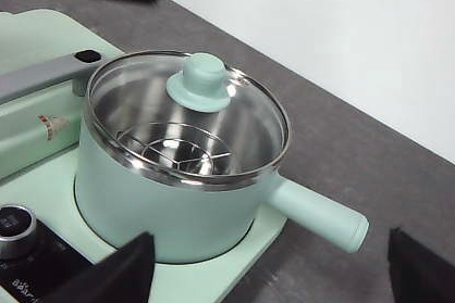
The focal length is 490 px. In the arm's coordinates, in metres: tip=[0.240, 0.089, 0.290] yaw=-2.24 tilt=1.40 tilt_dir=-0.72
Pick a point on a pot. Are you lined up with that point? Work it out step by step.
Pot: pixel (183, 144)
Where the gripper would land, going straight down: below the image
Offset right in the image ~ -0.032 m
Offset up in the image ~ 0.265 m
Image right, in the arm's axes = (cos(yaw), sin(yaw)) = (cos(-2.24), sin(-2.24)) = (-0.620, -0.784)
Image up, in the arm's axes = (-sin(yaw), cos(yaw)) = (0.784, -0.620)
Move = offset right * image right + offset up * image up = -0.032 * (-0.620, -0.784) + 0.265 * (0.784, -0.620) = (0.228, -0.139) m
Target = tip + move = (0.240, 0.089) + (0.228, -0.139) = (0.468, -0.050) m
Distance to move = sqrt(0.228**2 + (-0.139)**2) = 0.267 m
Lined up (within 0.02 m)? 0.267 >= 0.02, so no
